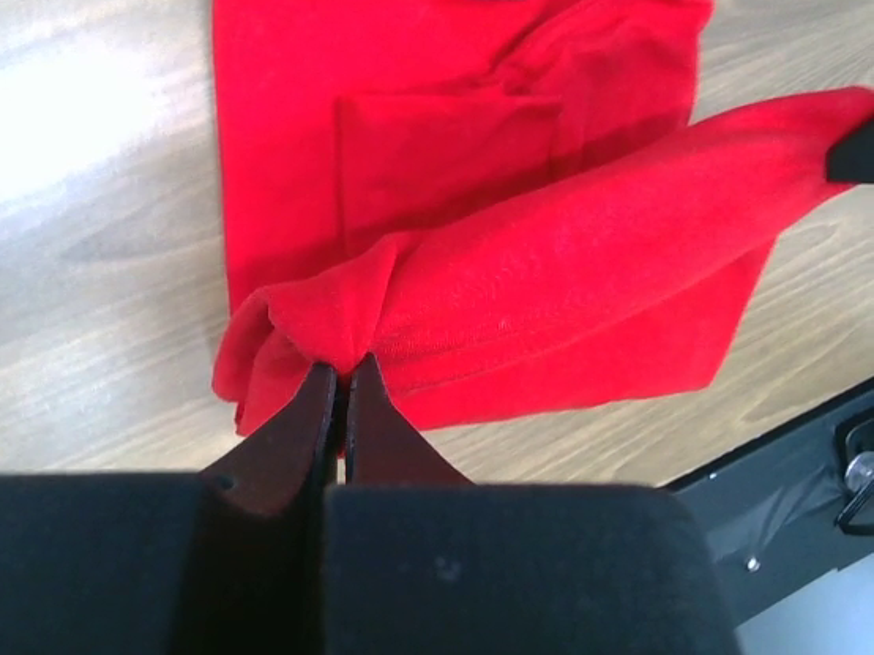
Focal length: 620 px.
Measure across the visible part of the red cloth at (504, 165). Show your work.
Physical size ≈ 23.2 cm
Endpoints: (223, 167), (823, 164)
Size in the image = √((823 - 223)² + (167 - 164)²) = 600 px
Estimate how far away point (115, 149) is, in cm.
24.7
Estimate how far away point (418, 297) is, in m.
0.160
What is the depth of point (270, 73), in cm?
25.1
